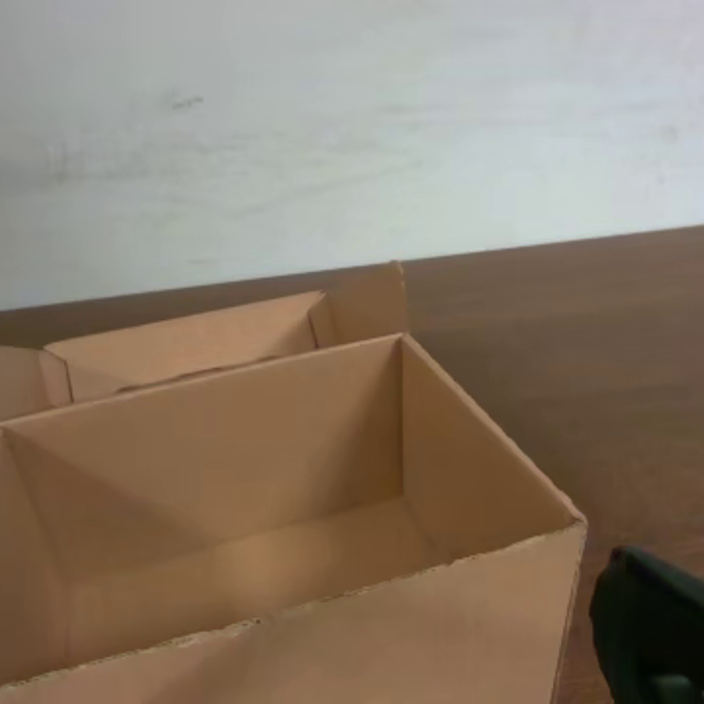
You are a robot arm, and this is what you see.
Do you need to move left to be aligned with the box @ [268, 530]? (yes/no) yes
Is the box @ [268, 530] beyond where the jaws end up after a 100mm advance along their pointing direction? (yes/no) yes
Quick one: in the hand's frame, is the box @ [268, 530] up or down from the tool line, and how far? 159mm down
